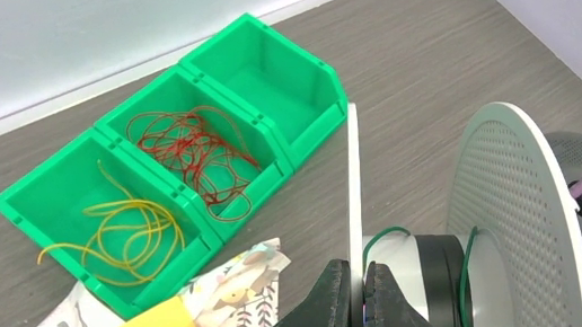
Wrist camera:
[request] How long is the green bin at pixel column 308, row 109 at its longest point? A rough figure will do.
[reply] 364 millimetres
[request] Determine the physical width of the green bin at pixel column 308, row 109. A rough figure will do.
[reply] 191 millimetres
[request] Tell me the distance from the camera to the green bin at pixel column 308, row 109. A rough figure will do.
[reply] 664 millimetres
